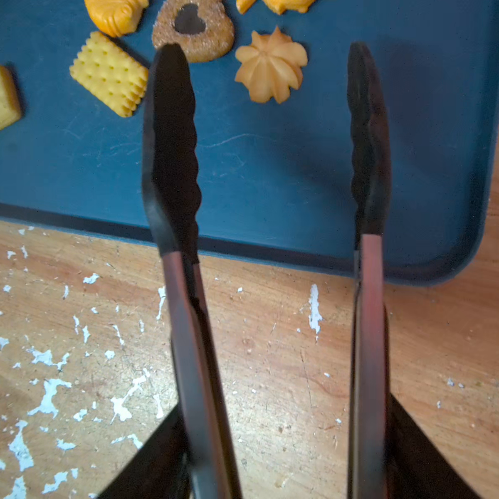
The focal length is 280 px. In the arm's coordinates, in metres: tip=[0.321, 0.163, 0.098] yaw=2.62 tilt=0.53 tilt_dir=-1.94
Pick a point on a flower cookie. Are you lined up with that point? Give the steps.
Flower cookie: at (269, 65)
Going straight down, the gripper lands at: (301, 336)
Error right in the picture ≈ -0.019 m
Error up in the picture ≈ 0.157 m
Picture right, in the arm's axes = (cos(yaw), sin(yaw)) = (cos(2.62), sin(2.62)) = (-0.867, 0.498)
Picture up, in the arm's axes = (-sin(yaw), cos(yaw)) = (-0.498, -0.867)
Move = error right * picture right + error up * picture up = -0.019 * (-0.867, 0.498) + 0.157 * (-0.498, -0.867) = (-0.062, -0.146) m
Target = tip + move = (0.321, 0.163) + (-0.062, -0.146) = (0.259, 0.017) m
Length of the move = sqrt((-0.062)^2 + (-0.146)^2) = 0.159 m
Lined up (within 0.02 m)? 0.159 >= 0.02, so no
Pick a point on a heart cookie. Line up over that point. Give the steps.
Heart cookie: at (195, 26)
Going straight down, the gripper lands at: (301, 336)
Error right in the picture ≈ -0.065 m
Error up in the picture ≈ 0.182 m
Picture right, in the arm's axes = (cos(yaw), sin(yaw)) = (cos(2.62), sin(2.62)) = (-0.867, 0.498)
Picture up, in the arm's axes = (-sin(yaw), cos(yaw)) = (-0.498, -0.867)
Move = error right * picture right + error up * picture up = -0.065 * (-0.867, 0.498) + 0.182 * (-0.498, -0.867) = (-0.034, -0.190) m
Target = tip + move = (0.321, 0.163) + (-0.034, -0.190) = (0.287, -0.027) m
Length of the move = sqrt((-0.034)^2 + (-0.190)^2) = 0.193 m
Lined up before moving (within 0.02 m)? 0.193 >= 0.02, so no
